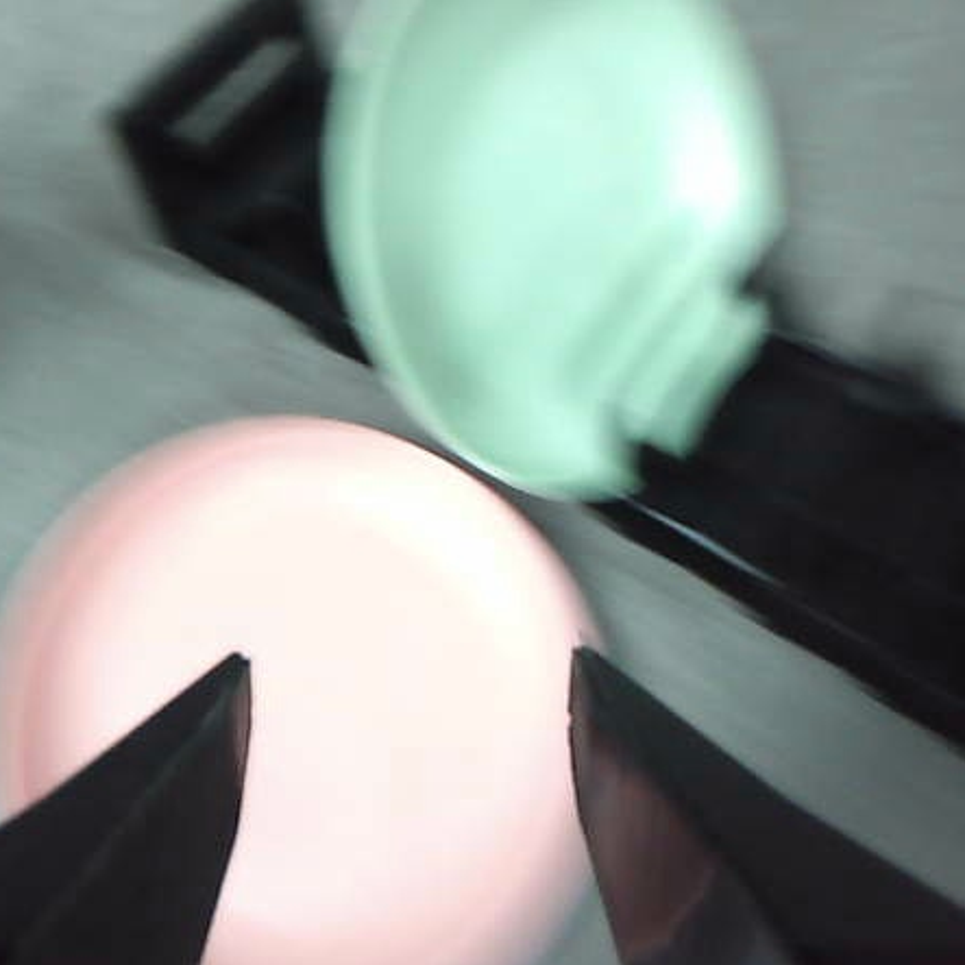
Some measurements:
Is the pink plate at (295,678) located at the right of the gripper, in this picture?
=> Nope
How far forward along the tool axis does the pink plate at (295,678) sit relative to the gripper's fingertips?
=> Roughly 205 millimeters ahead of the tips.
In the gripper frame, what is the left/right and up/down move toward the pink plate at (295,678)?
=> Move 42 millimeters left and 140 millimeters down.
